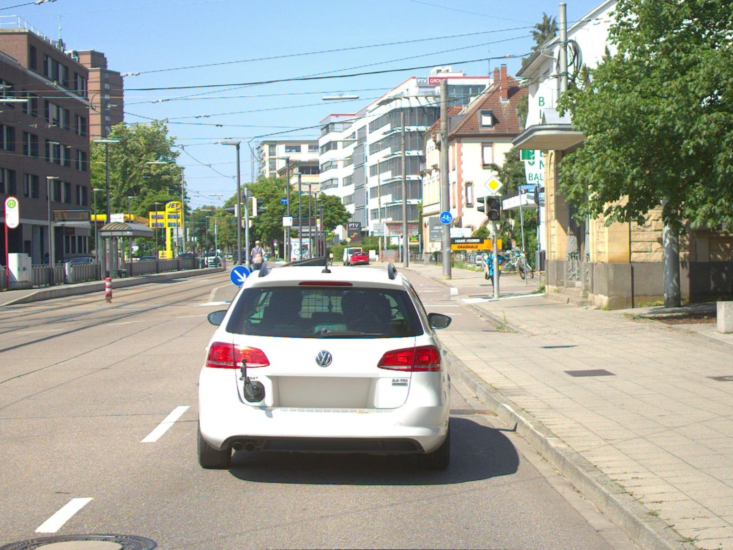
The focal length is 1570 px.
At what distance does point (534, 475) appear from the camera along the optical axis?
1110cm

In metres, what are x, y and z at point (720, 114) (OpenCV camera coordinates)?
(6.02, -2.71, 26.67)

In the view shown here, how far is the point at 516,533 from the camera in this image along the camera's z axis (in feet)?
28.3

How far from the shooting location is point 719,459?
10.7 metres

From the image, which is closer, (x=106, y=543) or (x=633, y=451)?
(x=106, y=543)

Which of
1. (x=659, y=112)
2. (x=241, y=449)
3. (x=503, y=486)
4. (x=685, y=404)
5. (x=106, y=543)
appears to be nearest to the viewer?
(x=106, y=543)

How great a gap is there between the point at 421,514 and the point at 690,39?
2073 cm

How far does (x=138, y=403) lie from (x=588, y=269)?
28209 millimetres

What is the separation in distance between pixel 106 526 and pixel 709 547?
135 inches

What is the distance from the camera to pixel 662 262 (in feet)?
117

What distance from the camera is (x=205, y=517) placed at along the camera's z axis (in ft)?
30.1

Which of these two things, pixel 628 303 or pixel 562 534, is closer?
pixel 562 534

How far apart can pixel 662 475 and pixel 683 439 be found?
185 centimetres

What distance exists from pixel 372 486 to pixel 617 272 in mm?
25957

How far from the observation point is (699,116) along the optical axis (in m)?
27.7

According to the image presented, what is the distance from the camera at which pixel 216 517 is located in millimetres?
9228

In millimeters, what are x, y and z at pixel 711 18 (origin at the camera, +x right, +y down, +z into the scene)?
(6335, -4674, 28736)

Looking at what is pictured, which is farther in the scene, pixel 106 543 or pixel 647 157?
pixel 647 157

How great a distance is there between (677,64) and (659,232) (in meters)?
7.79

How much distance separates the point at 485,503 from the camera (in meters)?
9.80

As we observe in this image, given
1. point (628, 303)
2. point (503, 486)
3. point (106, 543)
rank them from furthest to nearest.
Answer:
point (628, 303)
point (503, 486)
point (106, 543)

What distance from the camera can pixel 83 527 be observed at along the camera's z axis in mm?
8932

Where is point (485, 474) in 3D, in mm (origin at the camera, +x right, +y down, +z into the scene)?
(845, 1406, 11126)
